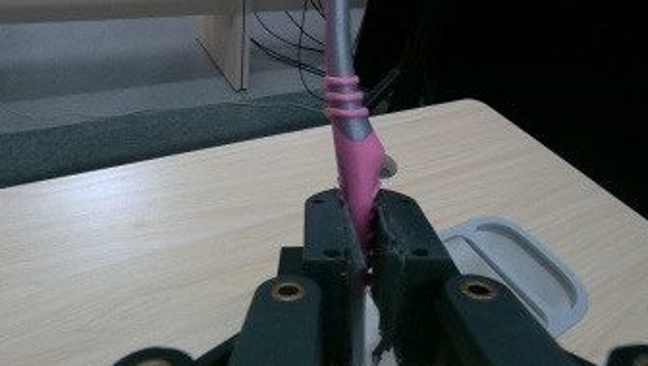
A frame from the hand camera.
Tell me how far into the scene the grey tray at (535, 274) sits, measured from the camera. Report lengths in metres.
Answer:
0.244 m.
Tell me how far into the scene point (211, 72) sits, measured from the camera. Report lengths in metres.
Answer:
1.877 m.
Tell me how far into the scene point (344, 332) sits, measured from the camera. Report lengths in metres.
Answer:
0.078 m.
Tell me how far into the scene point (438, 120) sits, measured from the camera. Report lengths in metres.
Answer:
0.574 m.
Tell me how far into the scene point (211, 133) sits, measured from the camera. Report lengths in metres.
Answer:
1.554 m.
